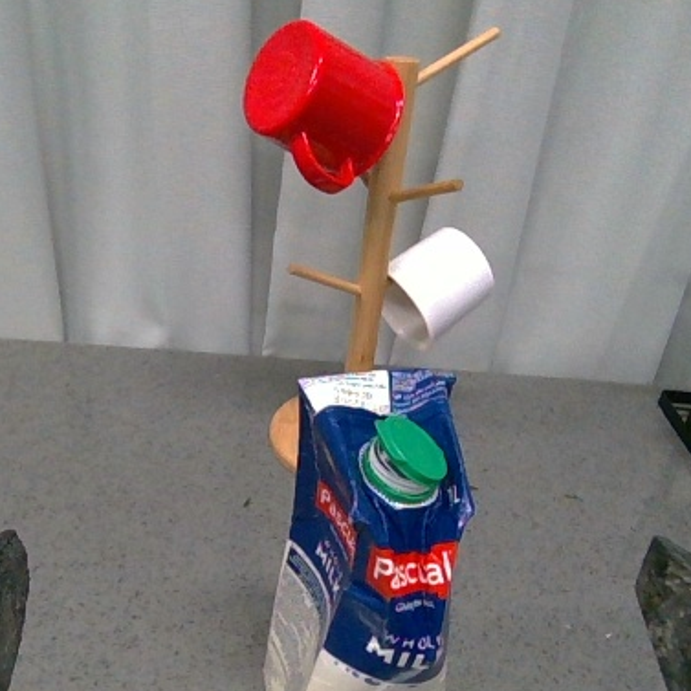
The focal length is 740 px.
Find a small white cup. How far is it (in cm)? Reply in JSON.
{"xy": [442, 283], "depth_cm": 51.6}
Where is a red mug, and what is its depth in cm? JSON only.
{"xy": [319, 99], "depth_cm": 39.7}
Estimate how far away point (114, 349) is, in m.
0.716
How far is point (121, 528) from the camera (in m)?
0.505
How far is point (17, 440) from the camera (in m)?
0.583
